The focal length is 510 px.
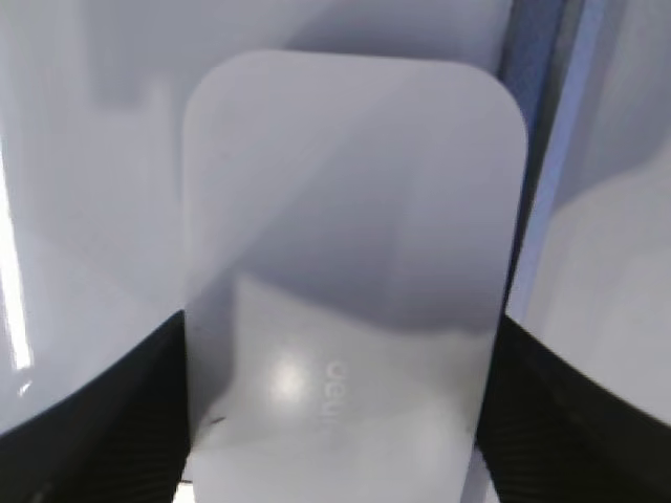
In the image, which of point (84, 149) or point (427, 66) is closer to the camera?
point (427, 66)

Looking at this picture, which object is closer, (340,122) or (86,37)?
(340,122)

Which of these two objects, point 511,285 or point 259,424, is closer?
point 259,424

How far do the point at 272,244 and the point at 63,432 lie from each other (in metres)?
0.04

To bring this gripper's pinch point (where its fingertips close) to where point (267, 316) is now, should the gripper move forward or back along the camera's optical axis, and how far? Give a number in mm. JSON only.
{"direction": "back", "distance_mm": 21}

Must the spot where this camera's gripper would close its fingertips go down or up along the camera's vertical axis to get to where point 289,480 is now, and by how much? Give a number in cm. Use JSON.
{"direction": "down", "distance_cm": 2.9}

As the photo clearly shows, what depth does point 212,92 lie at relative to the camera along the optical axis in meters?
0.09

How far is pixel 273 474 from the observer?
113 millimetres

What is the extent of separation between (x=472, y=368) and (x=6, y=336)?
0.13 meters

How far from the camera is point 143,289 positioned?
0.14 meters

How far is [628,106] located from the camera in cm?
12.4

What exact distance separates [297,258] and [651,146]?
0.09 metres

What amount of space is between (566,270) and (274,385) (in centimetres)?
8.7

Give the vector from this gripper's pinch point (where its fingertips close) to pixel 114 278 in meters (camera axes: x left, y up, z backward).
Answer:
(0.060, 0.013, -0.021)

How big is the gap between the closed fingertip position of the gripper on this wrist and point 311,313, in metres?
0.02

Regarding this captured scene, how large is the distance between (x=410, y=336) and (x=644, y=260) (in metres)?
0.08

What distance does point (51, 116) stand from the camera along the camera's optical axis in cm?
12.4

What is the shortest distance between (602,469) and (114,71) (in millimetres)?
121

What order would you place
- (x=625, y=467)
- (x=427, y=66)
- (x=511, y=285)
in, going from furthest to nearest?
1. (x=511, y=285)
2. (x=427, y=66)
3. (x=625, y=467)

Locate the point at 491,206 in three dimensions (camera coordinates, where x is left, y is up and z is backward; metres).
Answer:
(-0.028, 0.005, -0.094)

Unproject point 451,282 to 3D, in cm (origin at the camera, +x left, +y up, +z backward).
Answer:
(-2.2, -1.0, -9.8)

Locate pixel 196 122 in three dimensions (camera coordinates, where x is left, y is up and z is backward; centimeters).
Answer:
(2.4, 1.9, -8.9)

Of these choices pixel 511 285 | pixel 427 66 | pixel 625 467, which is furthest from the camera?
pixel 511 285

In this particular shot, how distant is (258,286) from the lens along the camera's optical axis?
0.10 m

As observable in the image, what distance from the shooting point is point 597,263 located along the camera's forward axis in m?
0.14

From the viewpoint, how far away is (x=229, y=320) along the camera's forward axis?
3.94 inches

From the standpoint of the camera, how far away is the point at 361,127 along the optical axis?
0.09 meters
